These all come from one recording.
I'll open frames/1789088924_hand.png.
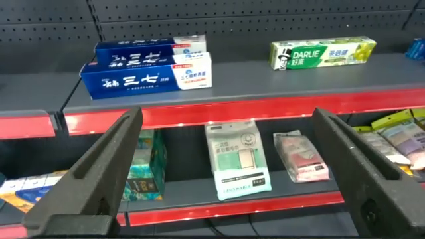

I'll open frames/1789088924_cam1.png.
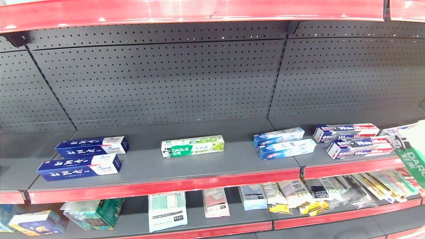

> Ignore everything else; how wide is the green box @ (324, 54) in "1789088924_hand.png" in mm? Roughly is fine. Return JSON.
{"answer_mm": 61}
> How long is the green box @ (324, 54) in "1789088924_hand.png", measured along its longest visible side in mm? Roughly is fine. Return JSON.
{"answer_mm": 227}
